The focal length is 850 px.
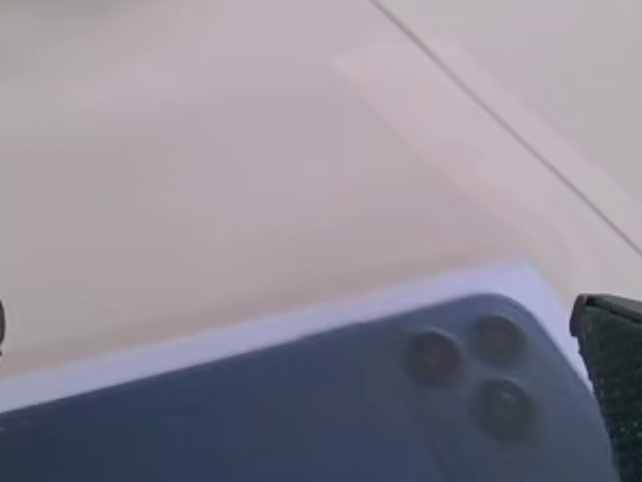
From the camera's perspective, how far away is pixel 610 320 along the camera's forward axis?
9.8cm

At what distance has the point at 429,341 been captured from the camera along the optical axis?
23.6cm

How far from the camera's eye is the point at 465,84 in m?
0.358

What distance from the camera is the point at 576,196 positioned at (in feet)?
1.047

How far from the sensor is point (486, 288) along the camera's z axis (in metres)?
0.267

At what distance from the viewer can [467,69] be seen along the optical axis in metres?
0.366
